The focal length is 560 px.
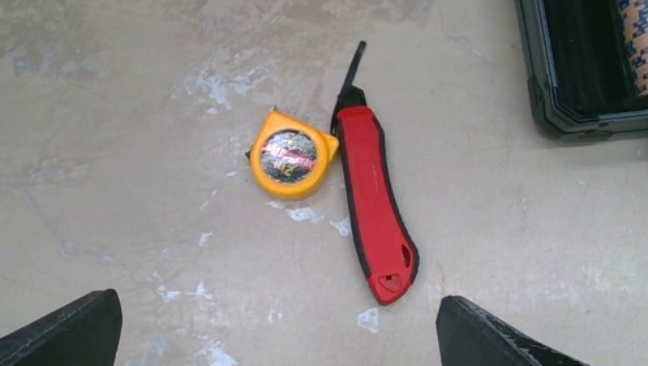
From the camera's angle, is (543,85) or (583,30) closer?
(543,85)

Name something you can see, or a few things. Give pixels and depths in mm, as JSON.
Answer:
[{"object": "red utility knife", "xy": [376, 210], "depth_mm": 390}]

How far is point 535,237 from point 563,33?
146 millimetres

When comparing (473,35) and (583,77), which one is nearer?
(583,77)

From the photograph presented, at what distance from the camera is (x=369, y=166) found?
1.309 ft

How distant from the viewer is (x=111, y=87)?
0.447m

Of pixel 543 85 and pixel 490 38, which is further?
pixel 490 38

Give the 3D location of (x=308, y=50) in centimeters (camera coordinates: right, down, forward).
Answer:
(-1.3, -10.3, 44.2)

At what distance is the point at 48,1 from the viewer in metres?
0.468

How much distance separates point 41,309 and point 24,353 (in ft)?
1.182

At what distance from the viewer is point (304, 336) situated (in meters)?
0.393

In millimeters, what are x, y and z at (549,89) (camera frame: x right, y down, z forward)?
(146, -61, 373)

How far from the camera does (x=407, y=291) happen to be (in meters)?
0.382

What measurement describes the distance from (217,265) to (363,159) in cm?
13.1

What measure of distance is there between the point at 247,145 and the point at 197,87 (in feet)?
0.205

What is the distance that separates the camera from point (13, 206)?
43.0 centimetres

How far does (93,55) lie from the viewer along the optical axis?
0.454 metres

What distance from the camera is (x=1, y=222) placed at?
42.8 cm
